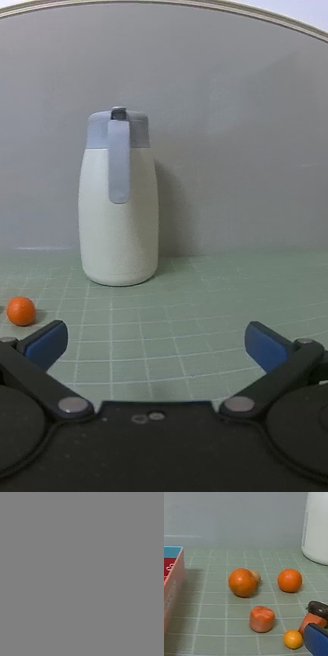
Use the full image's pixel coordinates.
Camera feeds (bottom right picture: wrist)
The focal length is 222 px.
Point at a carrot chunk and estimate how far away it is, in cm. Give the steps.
Location: (261, 618)
Opposite edges: (261, 633), (262, 606)
Span in pixels = sqrt((262 - 261)**2 + (633 - 606)**2) = 27 px
True span ~ 3.3 cm
Depth = focal length * true span / span in pixels = 222 * 3.3 / 27 = 27.1 cm
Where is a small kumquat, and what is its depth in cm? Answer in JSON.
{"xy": [293, 639], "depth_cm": 22.6}
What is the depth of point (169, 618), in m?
0.269
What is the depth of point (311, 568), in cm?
42.8
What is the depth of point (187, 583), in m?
0.365
